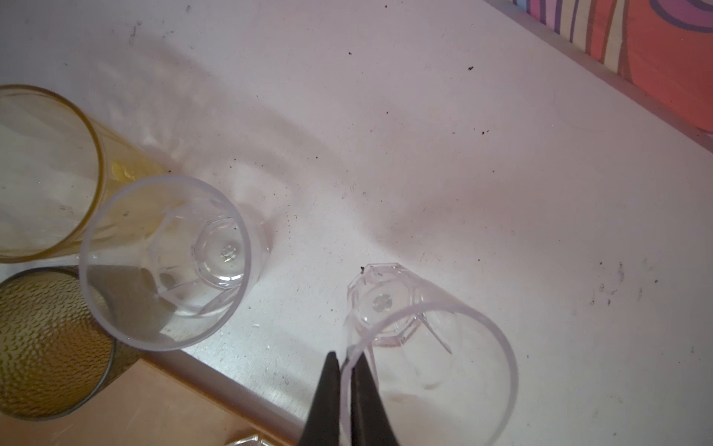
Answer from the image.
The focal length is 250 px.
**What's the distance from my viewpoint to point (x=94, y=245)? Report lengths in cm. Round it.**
13 cm or so.

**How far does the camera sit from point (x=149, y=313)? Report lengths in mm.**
It's about 143 mm away.

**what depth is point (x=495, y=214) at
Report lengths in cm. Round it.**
It's 23 cm away.

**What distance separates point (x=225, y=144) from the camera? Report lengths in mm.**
That's 219 mm.

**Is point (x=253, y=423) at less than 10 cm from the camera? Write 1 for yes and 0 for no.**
0

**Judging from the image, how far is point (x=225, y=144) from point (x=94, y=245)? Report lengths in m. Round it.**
Best guess: 0.12 m.

